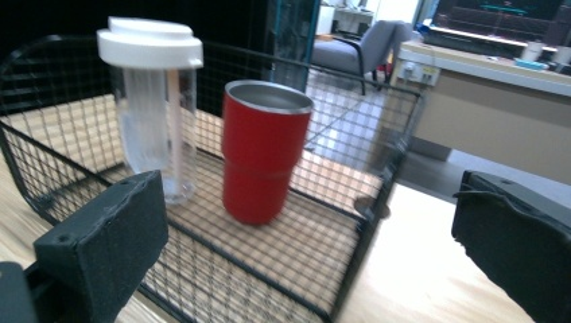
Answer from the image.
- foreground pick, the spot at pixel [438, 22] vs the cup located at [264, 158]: cup located at [264, 158]
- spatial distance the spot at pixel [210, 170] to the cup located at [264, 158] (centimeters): 16.7
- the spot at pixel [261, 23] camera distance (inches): 54.1
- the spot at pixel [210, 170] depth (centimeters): 40.6
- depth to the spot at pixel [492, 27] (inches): 60.6
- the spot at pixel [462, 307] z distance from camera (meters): 0.267
